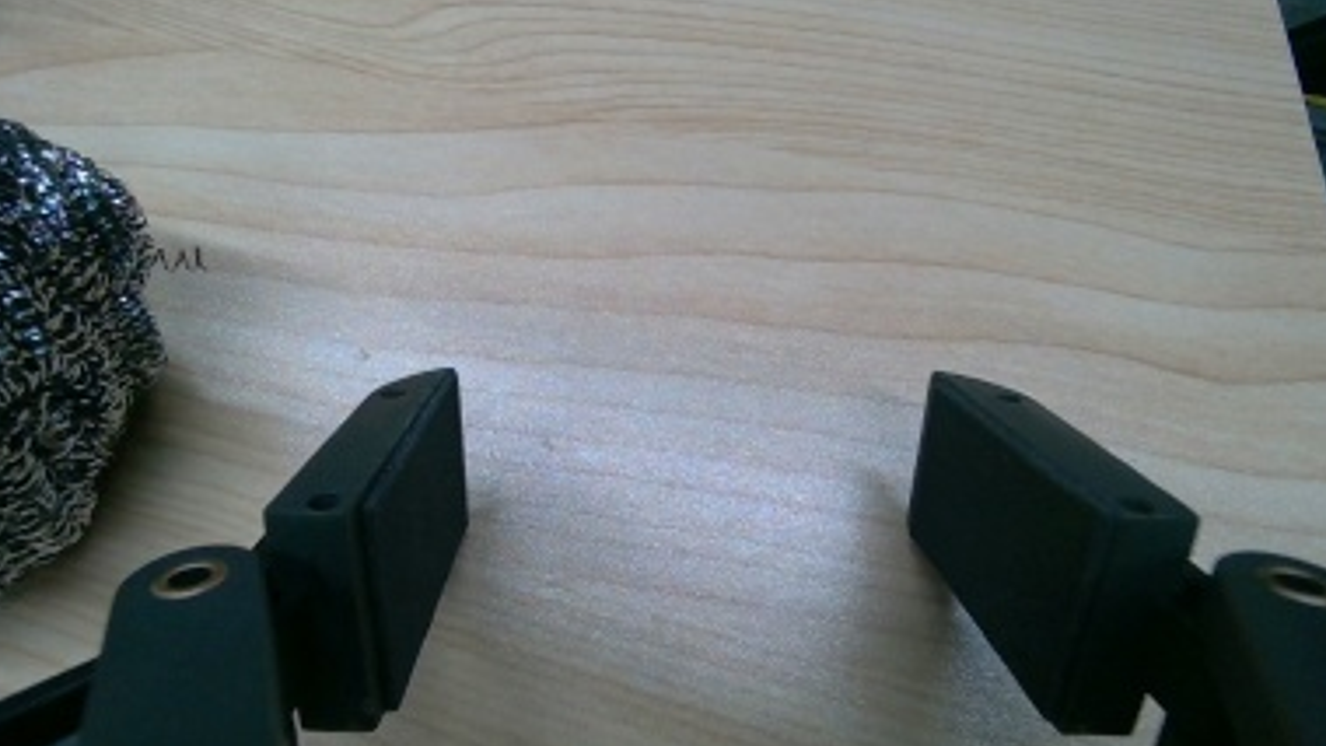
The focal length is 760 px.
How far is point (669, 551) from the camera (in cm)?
10.5
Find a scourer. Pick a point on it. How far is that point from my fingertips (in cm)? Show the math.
Where the fingertips would meet: at (688, 443), depth ≈ 11.2 cm
Scourer: at (26, 337), depth ≈ 7.9 cm
Forward = object depth − fingertip depth = 7.9 − 11.2 = -3.3 cm
Right of the fingertips ≈ -7.2 cm
Down from the fingertips ≈ -1.3 cm
Distance = √(forward² + right² + down²) = √((-3.3)² + (-7.2)² + (-1.3)²) = 8.0 cm
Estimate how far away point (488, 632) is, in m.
0.100
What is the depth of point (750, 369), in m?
0.119
